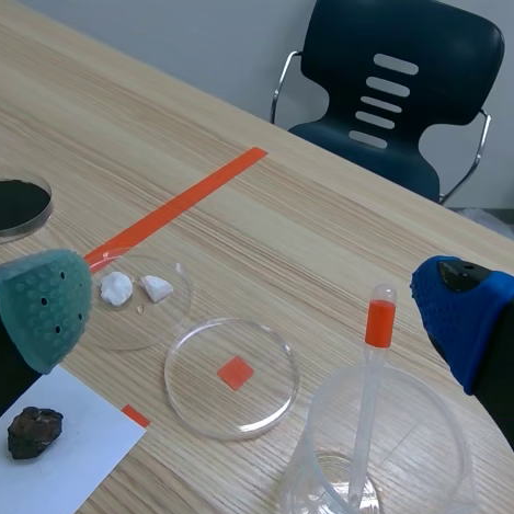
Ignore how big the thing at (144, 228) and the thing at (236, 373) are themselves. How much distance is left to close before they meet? 5.4 inches.
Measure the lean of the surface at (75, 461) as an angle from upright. 90 deg.
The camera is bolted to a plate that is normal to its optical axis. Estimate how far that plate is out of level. 46 deg.
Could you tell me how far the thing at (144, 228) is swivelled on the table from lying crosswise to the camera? 54 deg.
